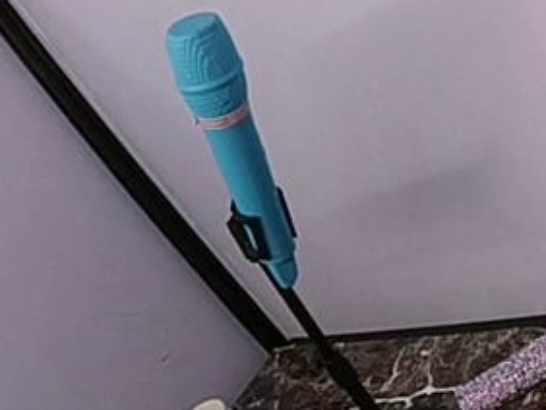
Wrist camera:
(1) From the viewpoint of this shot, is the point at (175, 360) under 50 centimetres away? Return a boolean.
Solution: False
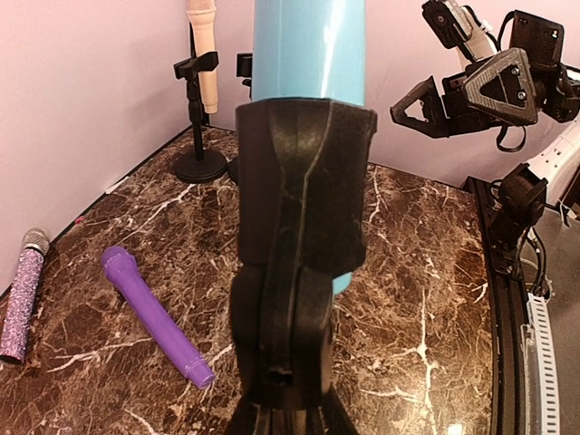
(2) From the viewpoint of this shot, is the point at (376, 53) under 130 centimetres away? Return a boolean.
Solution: True
